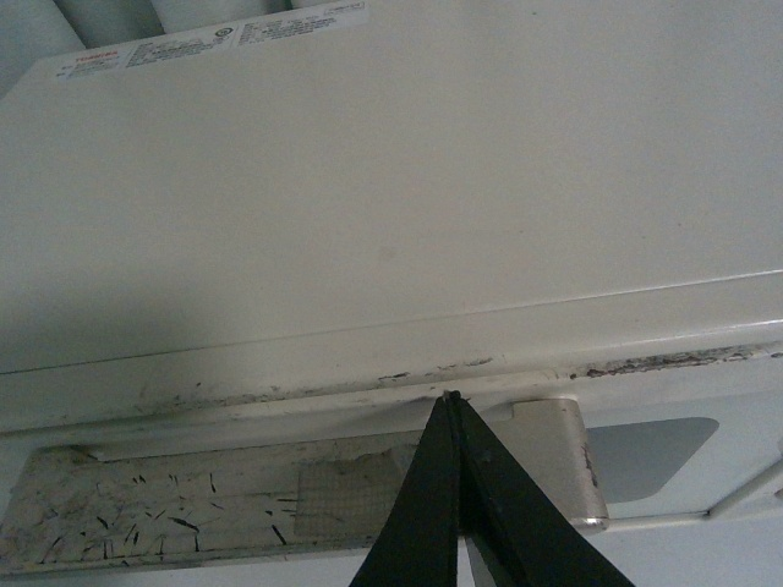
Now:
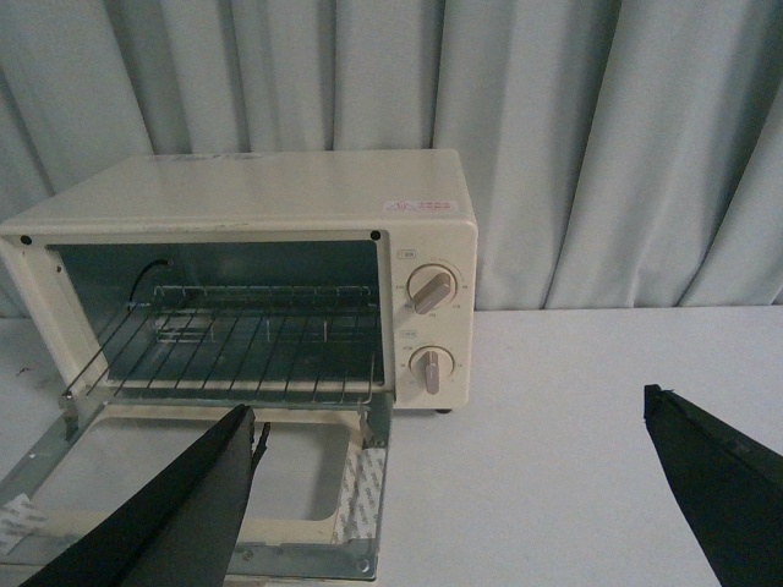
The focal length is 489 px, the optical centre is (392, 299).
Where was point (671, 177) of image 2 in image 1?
out of view
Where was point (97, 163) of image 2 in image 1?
out of view
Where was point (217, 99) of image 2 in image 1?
out of view
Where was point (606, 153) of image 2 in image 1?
out of view
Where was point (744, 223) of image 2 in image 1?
out of view
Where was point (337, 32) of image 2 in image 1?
out of view
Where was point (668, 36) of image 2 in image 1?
out of view
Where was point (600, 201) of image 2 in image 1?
out of view
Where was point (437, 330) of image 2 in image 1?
out of view
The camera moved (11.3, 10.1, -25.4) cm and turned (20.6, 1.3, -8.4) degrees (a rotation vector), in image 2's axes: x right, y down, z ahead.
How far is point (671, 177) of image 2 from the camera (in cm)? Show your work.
Same point in image 1: out of view, so can't triangulate
Depth: about 47.4 cm
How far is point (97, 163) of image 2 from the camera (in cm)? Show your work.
Same point in image 1: out of view, so can't triangulate
Depth: about 49.1 cm
